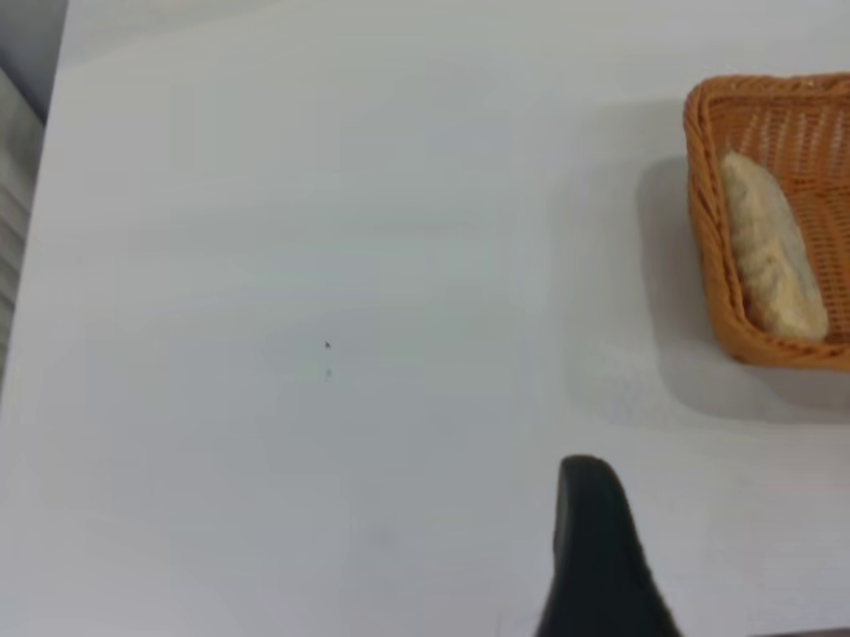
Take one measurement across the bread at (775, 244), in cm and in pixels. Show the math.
Actual size ≈ 4.5 cm
Endpoints: (733, 258), (802, 236)
Size in pixels = √((802 - 733)² + (258 - 236)²) = 72 px
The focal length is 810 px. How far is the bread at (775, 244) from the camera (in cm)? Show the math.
Depth = focal length · actual size / size in pixels = 810 · 4.5 / 72 = 50.6 cm
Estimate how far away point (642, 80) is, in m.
0.64
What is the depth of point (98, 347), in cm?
54.9
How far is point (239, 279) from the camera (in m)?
0.57
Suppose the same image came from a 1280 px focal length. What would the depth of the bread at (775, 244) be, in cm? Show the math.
Depth = focal length · actual size / size in pixels = 1280 · 4.5 / 72 = 80.0 cm
